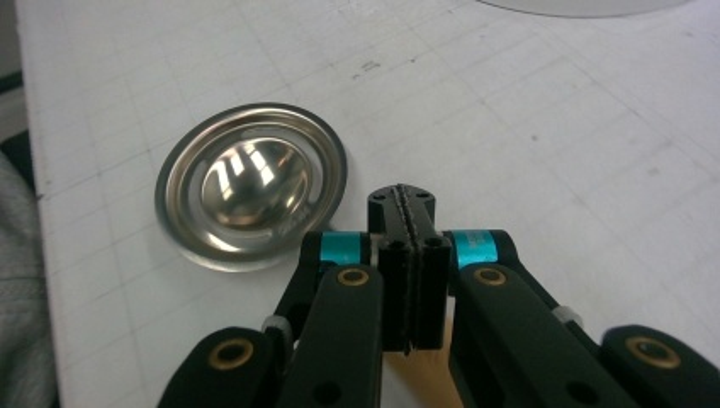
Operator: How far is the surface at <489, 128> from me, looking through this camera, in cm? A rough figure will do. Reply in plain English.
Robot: Somewhere near 16 cm.
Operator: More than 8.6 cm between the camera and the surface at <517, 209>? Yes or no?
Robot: yes
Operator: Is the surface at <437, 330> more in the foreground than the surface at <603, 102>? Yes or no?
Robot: yes
